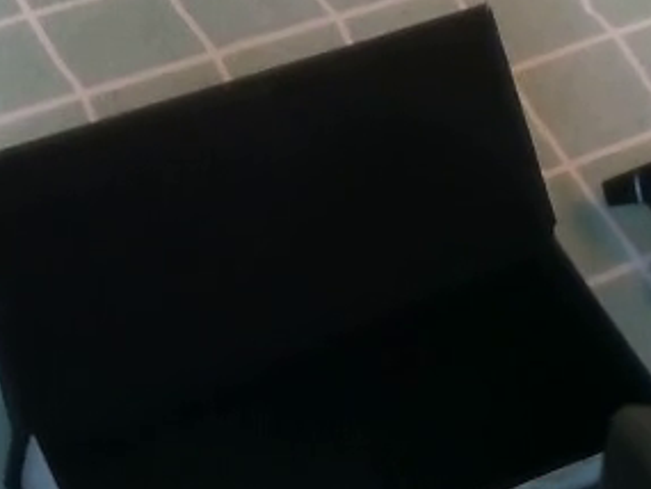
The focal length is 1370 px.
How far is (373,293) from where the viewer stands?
1.213 feet

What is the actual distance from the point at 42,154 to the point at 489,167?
125 mm

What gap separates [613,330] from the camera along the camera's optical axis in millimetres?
392

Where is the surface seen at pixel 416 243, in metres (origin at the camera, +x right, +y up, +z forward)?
(0.024, 0.000, 0.376)

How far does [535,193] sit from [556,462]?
75 millimetres

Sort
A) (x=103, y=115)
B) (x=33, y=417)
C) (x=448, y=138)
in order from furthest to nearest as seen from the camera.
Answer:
(x=103, y=115) > (x=448, y=138) > (x=33, y=417)

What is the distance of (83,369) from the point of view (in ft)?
1.11

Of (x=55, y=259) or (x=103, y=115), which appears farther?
(x=103, y=115)

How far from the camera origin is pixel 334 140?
1.214ft

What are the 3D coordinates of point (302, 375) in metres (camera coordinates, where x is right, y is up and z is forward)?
(-0.006, -0.034, 0.359)

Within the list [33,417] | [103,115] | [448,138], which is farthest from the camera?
[103,115]

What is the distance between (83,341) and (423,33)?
129 mm

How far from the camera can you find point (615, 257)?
1.480 ft

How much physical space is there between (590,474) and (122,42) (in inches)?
7.87

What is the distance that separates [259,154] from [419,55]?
0.182 ft

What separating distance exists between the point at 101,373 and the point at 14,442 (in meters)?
0.03

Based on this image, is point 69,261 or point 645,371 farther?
point 645,371

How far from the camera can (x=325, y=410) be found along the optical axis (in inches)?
14.05

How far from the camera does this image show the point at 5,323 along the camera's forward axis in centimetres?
33.1

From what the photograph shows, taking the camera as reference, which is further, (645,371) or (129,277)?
(645,371)

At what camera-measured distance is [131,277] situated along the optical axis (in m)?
0.34

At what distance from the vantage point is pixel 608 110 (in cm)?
48.3

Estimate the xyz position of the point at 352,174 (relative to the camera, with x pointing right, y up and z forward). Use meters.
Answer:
(0.007, 0.019, 0.371)
